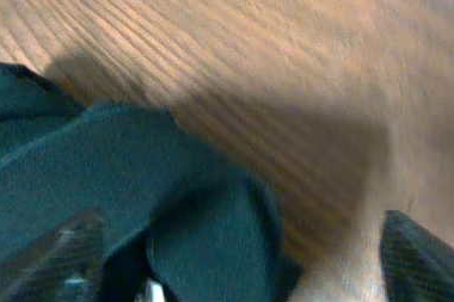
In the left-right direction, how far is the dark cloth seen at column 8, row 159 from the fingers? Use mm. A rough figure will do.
left: 98 mm
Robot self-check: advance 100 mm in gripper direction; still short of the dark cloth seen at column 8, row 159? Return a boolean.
false
